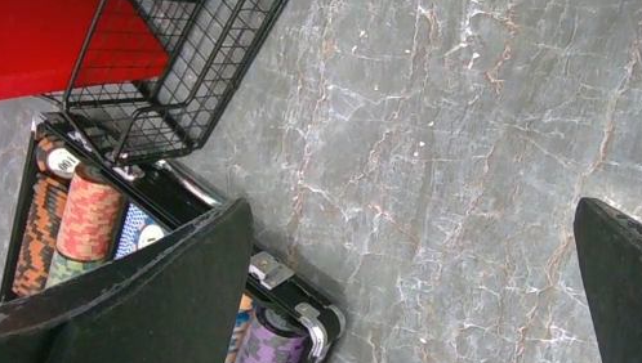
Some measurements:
farther one between the spot at pixel <337, 124> and the spot at pixel <632, 319>: The spot at pixel <337, 124>
the spot at pixel <585, 331> depth from viewpoint: 28.4 cm
measured distance the spot at pixel <585, 331> to the spot at pixel <632, 319>: 20.6 cm
